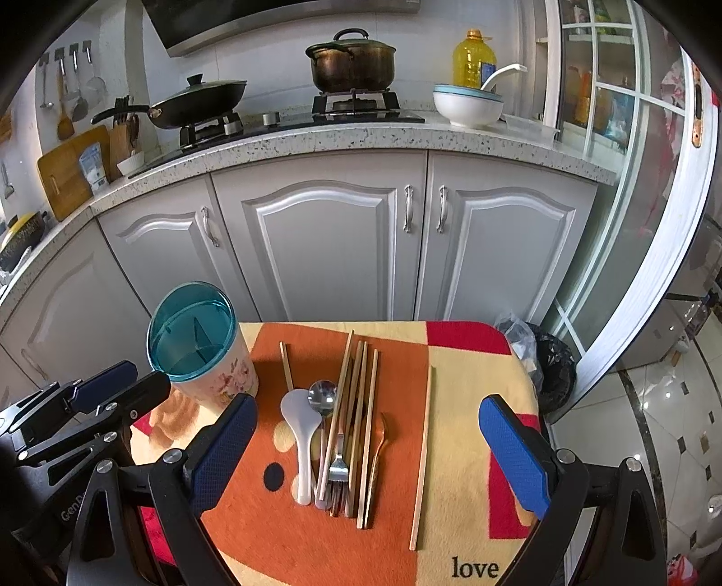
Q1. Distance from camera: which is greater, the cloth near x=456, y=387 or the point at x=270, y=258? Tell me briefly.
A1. It's the point at x=270, y=258.

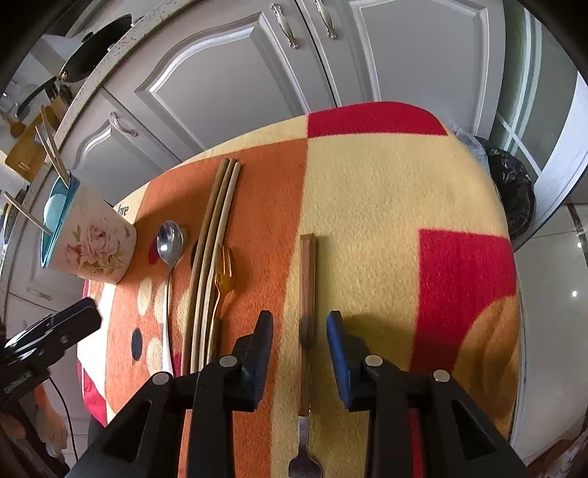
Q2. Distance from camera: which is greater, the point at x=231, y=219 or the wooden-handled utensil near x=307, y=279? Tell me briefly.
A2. It's the point at x=231, y=219.

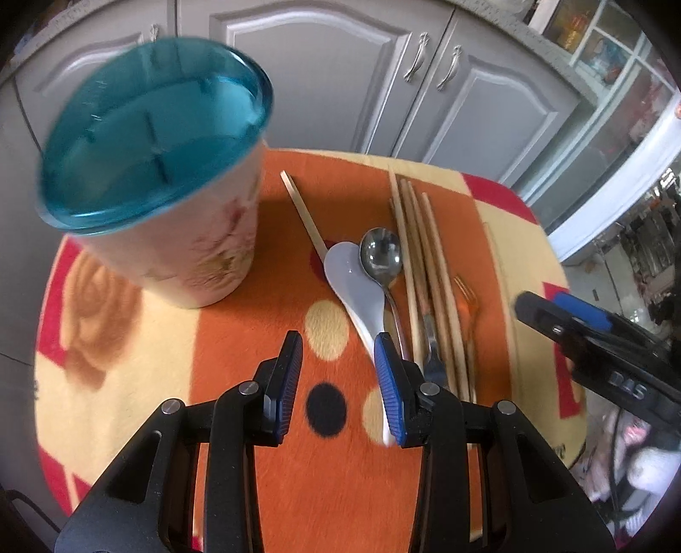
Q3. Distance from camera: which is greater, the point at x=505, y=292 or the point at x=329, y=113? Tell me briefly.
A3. It's the point at x=329, y=113.

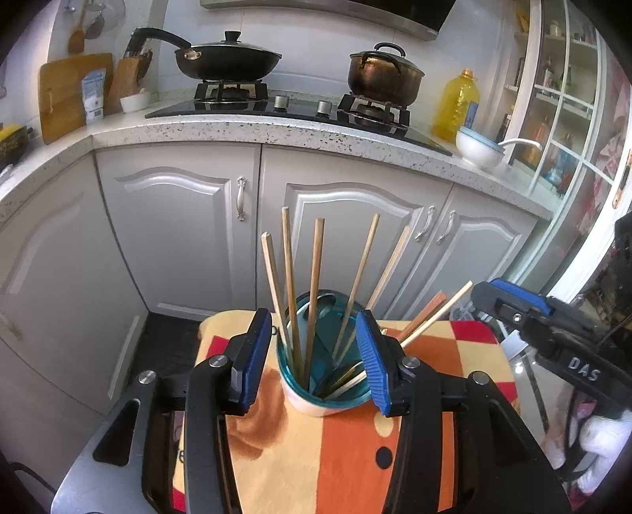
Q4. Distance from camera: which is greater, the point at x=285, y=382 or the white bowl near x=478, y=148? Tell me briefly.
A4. It's the white bowl near x=478, y=148.

